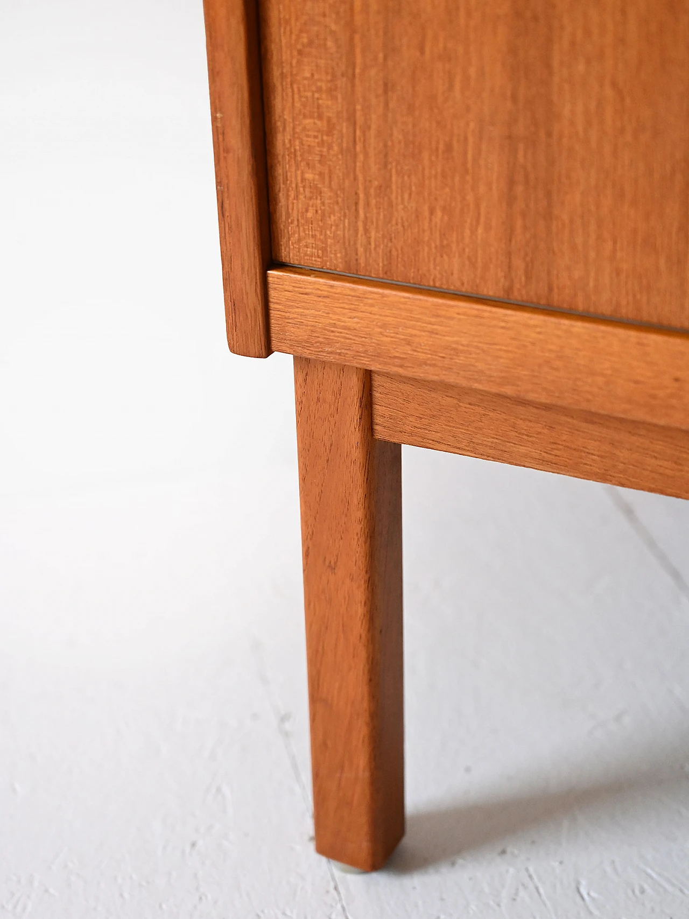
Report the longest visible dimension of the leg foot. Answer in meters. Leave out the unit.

0.175

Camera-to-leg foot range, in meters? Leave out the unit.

0.612

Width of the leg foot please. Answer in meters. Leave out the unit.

0.032

